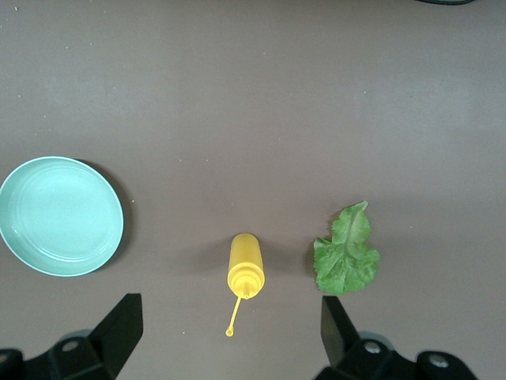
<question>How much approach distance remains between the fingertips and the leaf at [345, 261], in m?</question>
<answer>0.355</answer>
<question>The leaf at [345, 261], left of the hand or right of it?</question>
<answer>right</answer>
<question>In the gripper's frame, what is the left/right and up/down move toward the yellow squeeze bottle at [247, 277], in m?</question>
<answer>right by 0.003 / down by 0.072</answer>
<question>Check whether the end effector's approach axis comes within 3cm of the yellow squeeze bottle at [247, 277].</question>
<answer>No</answer>
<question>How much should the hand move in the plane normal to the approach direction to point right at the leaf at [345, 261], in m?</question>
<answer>right by 0.171 / down by 0.104</answer>
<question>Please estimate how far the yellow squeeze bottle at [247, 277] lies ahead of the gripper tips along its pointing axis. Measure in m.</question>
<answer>0.211</answer>
